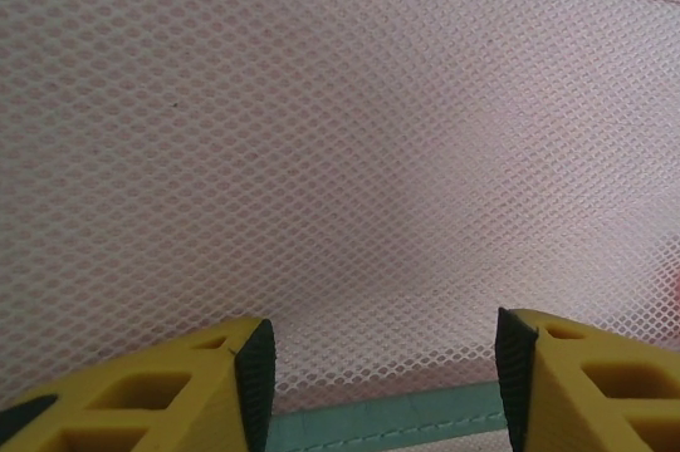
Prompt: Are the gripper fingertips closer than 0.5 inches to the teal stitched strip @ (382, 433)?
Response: no

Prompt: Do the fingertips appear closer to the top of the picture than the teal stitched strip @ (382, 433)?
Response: yes

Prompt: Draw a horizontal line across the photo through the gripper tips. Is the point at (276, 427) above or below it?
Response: below

